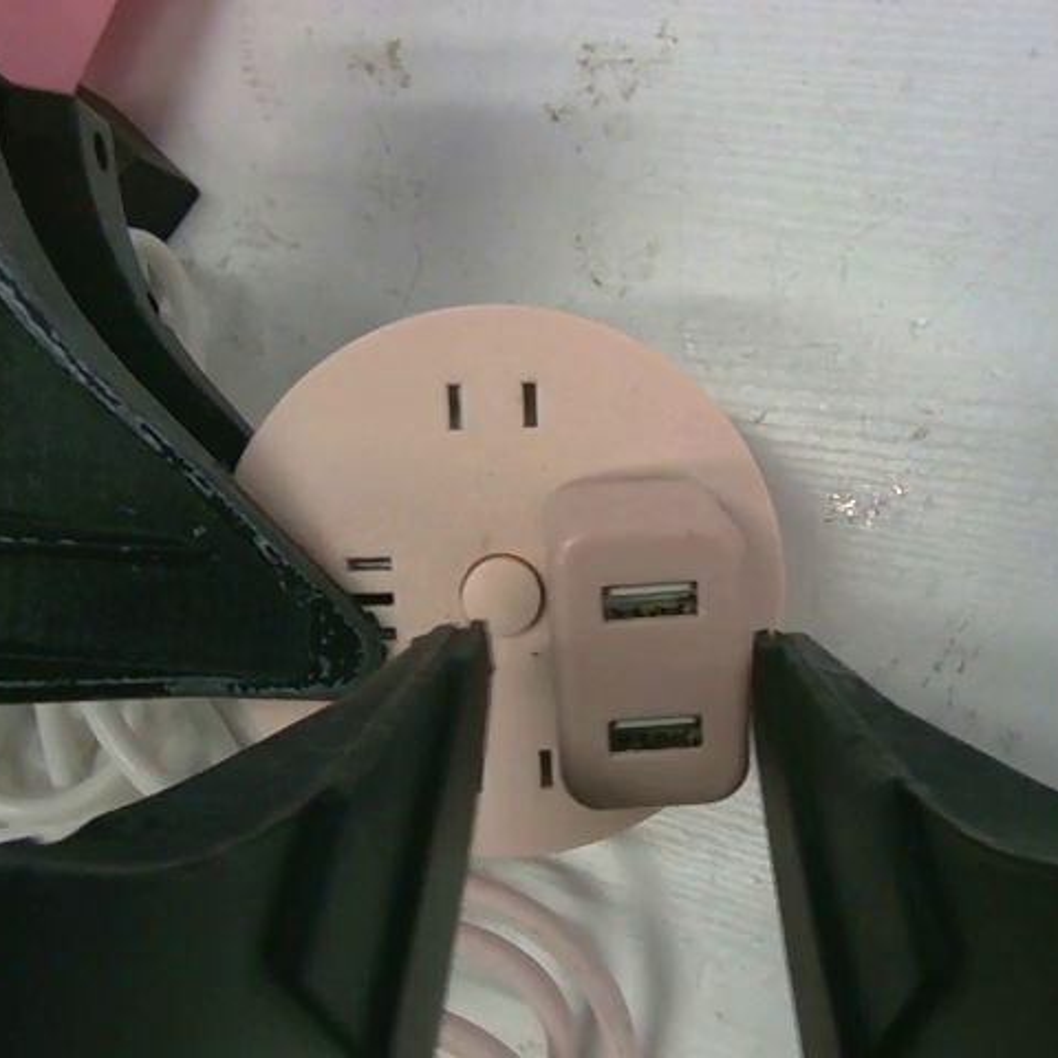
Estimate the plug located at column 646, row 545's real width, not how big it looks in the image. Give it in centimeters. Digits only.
3.0
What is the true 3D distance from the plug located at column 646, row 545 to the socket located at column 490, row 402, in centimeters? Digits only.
4.5
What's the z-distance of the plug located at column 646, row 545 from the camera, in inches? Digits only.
5.7
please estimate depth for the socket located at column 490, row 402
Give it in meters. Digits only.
0.169
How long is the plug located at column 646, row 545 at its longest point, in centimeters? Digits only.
5.2
